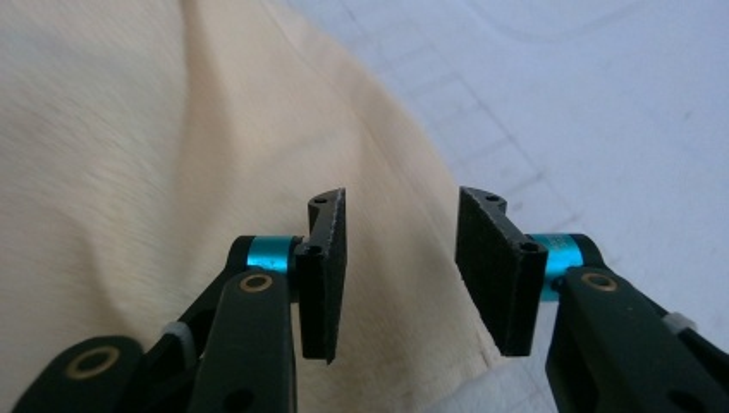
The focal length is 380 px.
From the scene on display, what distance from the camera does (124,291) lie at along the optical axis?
0.351ft

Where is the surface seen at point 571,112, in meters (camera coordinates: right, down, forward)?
(0.086, -0.039, 0.154)

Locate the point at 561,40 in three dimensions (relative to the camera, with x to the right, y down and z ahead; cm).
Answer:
(9.1, -7.7, 17.2)

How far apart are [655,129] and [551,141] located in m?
0.044

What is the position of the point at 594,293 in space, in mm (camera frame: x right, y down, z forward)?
(40, 15, 65)

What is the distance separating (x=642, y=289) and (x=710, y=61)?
11.9 cm

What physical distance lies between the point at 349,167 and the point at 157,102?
8.6 centimetres

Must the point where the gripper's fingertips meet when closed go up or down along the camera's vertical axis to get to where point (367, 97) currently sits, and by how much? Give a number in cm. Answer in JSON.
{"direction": "up", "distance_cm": 5.3}

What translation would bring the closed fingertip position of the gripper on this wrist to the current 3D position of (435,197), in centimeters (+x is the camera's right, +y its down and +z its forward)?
(1.5, -0.9, 0.9)

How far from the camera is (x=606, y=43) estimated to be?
0.170 metres

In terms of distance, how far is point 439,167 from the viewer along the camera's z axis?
0.141 m

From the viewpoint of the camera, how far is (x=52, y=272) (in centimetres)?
11.2

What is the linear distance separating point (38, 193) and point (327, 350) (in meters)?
0.119

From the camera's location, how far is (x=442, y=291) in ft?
0.366

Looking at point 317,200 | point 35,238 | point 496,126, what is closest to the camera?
point 317,200

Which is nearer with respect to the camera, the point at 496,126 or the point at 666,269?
the point at 666,269

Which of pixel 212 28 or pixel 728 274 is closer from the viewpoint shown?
pixel 728 274

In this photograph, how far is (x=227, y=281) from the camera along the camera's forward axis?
75mm

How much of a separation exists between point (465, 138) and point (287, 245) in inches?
3.80

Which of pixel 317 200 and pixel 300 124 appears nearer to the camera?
pixel 317 200

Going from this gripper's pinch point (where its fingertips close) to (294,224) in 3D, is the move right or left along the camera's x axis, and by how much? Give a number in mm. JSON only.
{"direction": "left", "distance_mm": 31}

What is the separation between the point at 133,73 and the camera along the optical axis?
15.9 centimetres

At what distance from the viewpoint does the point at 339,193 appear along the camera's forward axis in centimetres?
9.8

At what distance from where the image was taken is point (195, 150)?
14.1cm

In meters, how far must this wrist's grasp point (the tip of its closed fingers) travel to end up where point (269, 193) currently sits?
0.045

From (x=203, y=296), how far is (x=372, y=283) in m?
0.050

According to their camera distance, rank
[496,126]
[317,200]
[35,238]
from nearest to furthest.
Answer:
[317,200] → [35,238] → [496,126]
